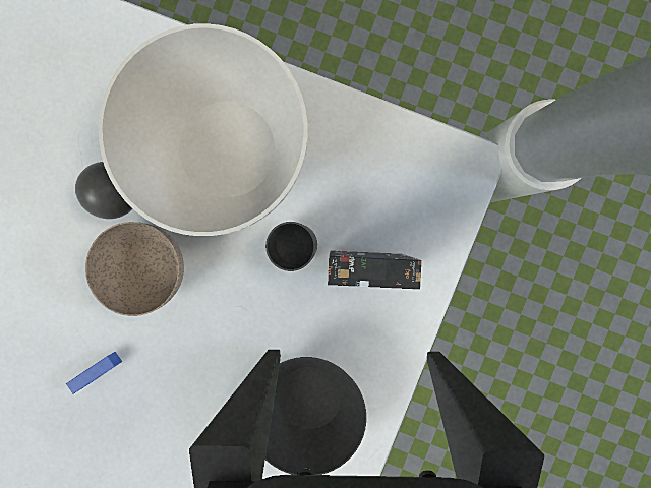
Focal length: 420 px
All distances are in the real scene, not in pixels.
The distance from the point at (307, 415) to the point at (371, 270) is 7.9 inches.
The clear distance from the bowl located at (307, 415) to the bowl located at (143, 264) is 4.6 inches.
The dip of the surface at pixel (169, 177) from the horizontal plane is 54 deg.
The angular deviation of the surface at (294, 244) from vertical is 90 deg.
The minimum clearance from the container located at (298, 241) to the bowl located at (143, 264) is 3.5 inches.
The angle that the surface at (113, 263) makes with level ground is 51 deg.
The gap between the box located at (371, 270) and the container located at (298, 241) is 0.5 inches.
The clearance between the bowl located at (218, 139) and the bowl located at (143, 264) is 0.8 inches.
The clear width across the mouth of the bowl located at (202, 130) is 6.7 inches.
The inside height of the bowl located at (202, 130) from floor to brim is 3.2 inches.
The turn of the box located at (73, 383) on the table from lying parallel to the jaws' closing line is 34 deg.
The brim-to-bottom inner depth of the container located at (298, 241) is 2.1 inches.
